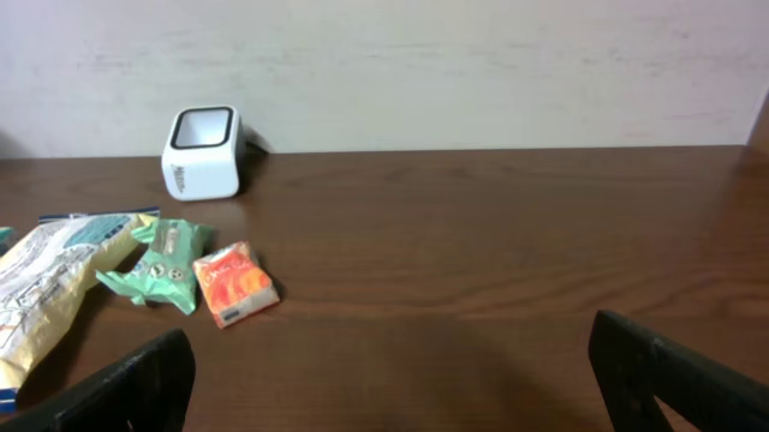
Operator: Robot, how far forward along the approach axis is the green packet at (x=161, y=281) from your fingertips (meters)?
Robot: Approximately 0.199 meters
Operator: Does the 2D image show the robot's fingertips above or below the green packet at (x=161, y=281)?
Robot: Below
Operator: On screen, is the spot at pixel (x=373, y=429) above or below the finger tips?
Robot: Below
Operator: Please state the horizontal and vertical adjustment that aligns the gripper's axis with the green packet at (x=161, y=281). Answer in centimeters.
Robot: 18.5 centimeters to the left, 11.5 centimeters down
